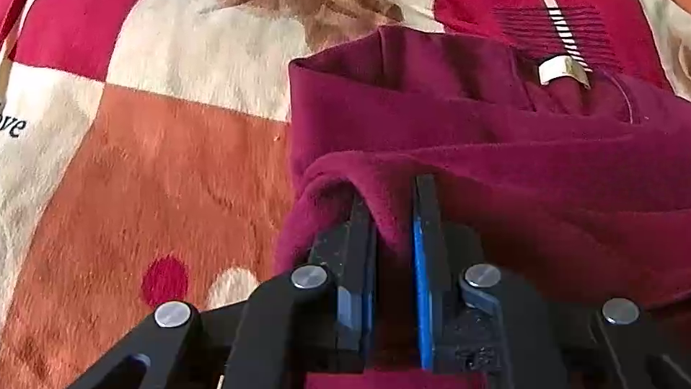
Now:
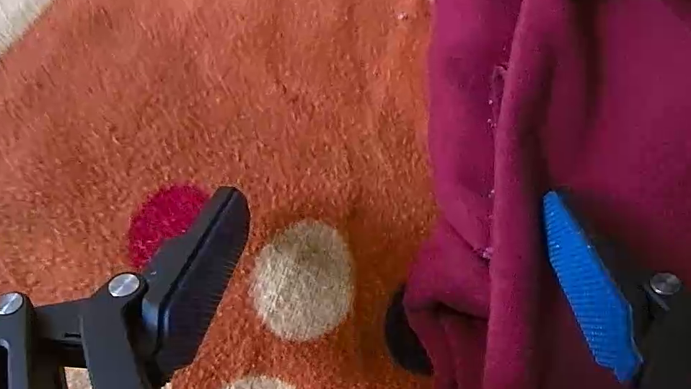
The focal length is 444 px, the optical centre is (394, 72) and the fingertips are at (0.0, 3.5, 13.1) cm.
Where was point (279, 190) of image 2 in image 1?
[217, 252]
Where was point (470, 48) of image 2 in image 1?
[307, 160]
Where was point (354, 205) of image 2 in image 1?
[258, 255]
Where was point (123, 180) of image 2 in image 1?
[134, 258]
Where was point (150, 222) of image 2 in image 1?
[152, 279]
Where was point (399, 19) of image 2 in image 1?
[275, 140]
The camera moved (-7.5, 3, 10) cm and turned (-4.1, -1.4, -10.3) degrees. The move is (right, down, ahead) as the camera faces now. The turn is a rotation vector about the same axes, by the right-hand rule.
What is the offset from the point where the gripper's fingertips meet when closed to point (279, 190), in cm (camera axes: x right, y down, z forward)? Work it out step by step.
Match in image 1: (217, 252)
Lens distortion: too large to triangulate
Depth: about 13.2 cm
Right of the camera: about -3.6 cm
Down from the camera: about 3.7 cm
Offset = (right, down, depth) - fingertips = (-3.6, 3.7, 13.2) - (0.0, 3.5, 13.1) = (-3.6, 0.2, 0.1) cm
Between the fingers? maybe
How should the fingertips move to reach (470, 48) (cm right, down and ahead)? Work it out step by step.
Match in image 1: (307, 160)
Lens distortion: small
Corrected for the turn = (307, 160) rotated by (4.1, 1.4, 10.3) degrees = (308, 112)
Parallax in x = 308 - 470 = -162 px
Pixels from centre = 308 - 394 = -86 px
Depth = (focal length * move right - pixels from centre * move ahead) / parallax = (444 * (-7.5) - (-86) * 10) / (-162) = (-3330 - (-860)) / (-162) = -2470 / (-162) = 15.2 cm
Right of the camera = (x - centre x) * depth / focal length = (470 - 394) * 15.2 / 444 = 2.6 cm
Down from the camera = (y - centre y) * depth / focal length = (48 - 72) * 15.2 / 444 = -0.8 cm
Offset = (right, down, depth) - fingertips = (2.6, -0.8, 15.2) - (0.0, 3.5, 13.1) = (2.6, -4.3, 2.1) cm
Between the fingers? no
